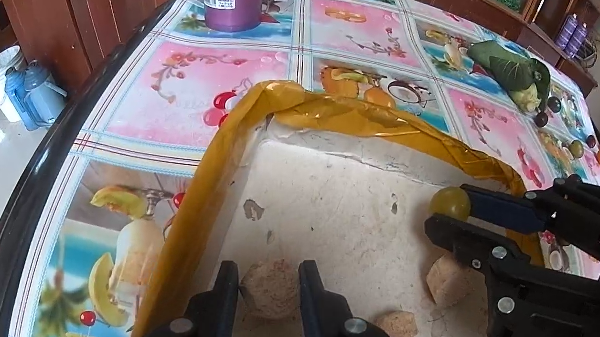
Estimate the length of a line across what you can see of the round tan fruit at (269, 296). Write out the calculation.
Real size ≈ 2.6 cm
Edge pixels: (268, 260), (271, 320)
Size in pixels = √((271 − 268)² + (320 − 260)²) = 60 px
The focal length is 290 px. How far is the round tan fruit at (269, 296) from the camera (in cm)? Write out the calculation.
Distance from the camera = focal length × real size / size in pixels = 290 × 2.6 / 60 = 12.6 cm
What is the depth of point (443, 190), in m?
0.14
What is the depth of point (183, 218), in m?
0.10
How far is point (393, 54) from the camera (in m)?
0.27
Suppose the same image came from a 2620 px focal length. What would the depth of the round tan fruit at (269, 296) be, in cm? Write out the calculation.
Distance from the camera = focal length × real size / size in pixels = 2620 × 2.6 / 60 = 113.5 cm
